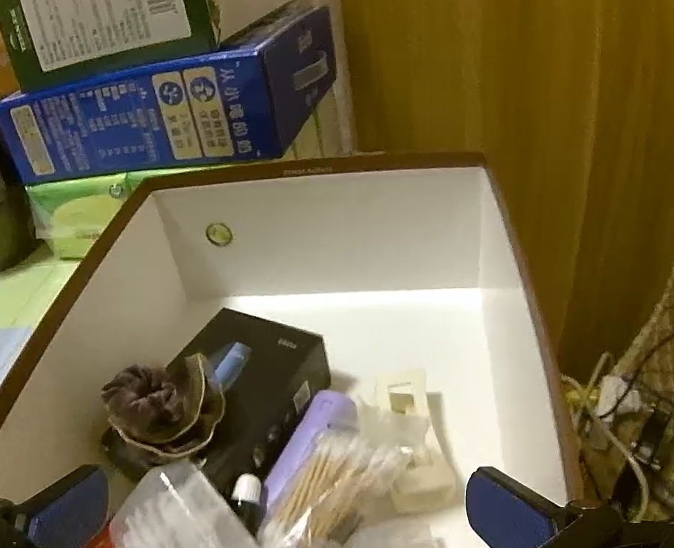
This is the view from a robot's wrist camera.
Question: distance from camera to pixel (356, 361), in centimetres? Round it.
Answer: 38 cm

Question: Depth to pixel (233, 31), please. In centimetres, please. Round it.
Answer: 42 cm

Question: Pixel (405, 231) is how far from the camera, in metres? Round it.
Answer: 0.40 m

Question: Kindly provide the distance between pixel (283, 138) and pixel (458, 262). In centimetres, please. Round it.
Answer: 17 cm

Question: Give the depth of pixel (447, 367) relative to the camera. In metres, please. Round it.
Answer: 0.37 m

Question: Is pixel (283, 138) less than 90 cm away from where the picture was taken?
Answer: yes

